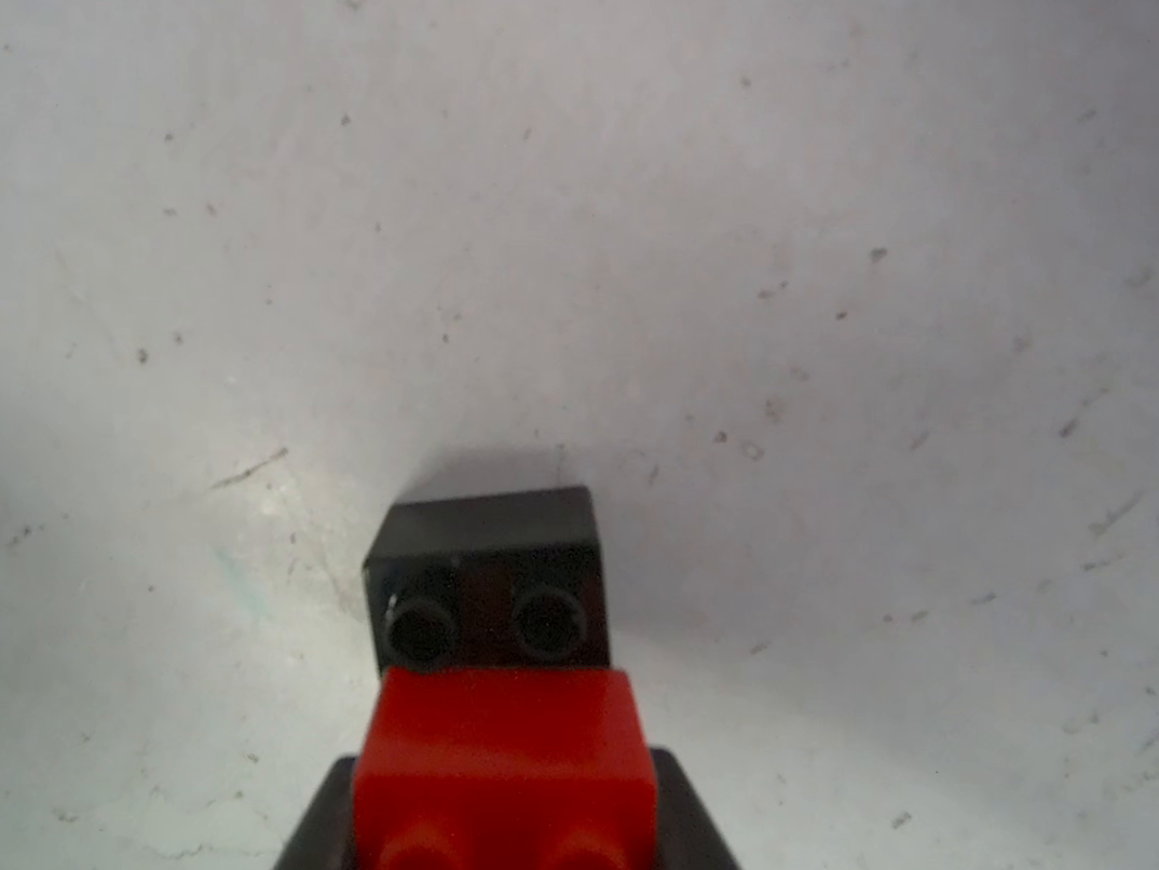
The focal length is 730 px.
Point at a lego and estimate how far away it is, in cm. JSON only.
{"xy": [506, 765], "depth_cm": 7.8}
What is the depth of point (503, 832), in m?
0.08
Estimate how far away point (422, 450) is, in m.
0.11
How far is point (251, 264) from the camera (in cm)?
10.5
